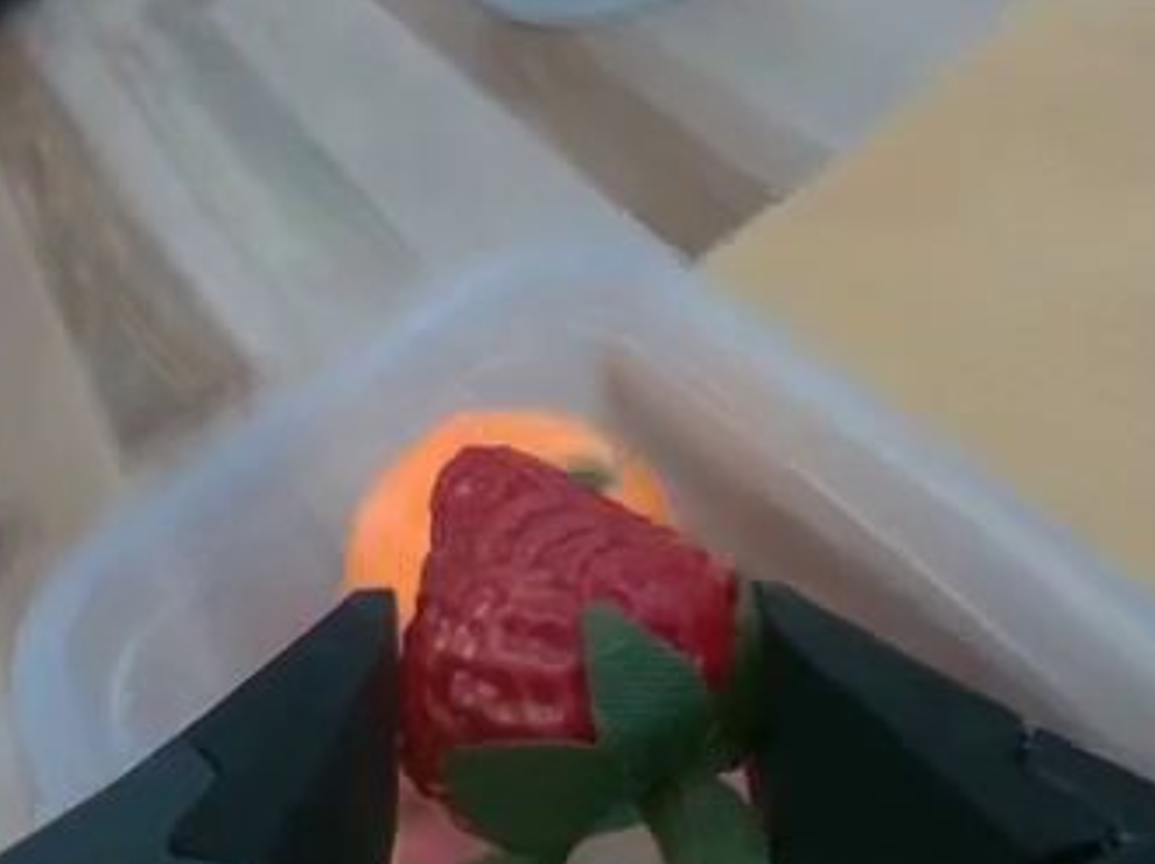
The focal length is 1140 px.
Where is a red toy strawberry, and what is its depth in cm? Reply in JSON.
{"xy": [575, 648], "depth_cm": 9.1}
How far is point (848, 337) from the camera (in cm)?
20.0
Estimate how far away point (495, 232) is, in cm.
27.9
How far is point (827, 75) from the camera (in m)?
0.274
